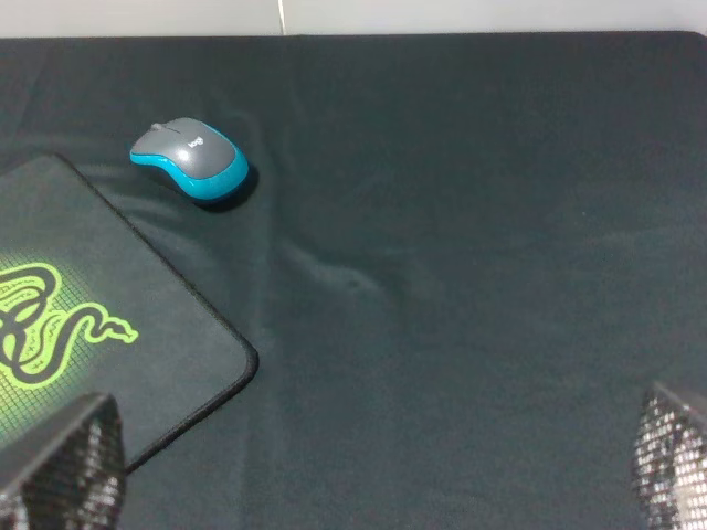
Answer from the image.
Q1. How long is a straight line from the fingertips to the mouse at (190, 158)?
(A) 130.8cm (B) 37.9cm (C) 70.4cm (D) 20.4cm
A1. B

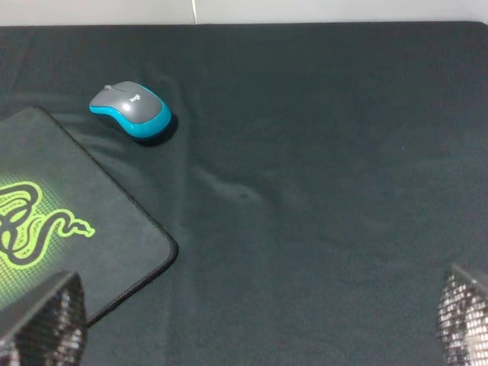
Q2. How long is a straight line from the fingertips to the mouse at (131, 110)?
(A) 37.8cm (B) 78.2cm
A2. A

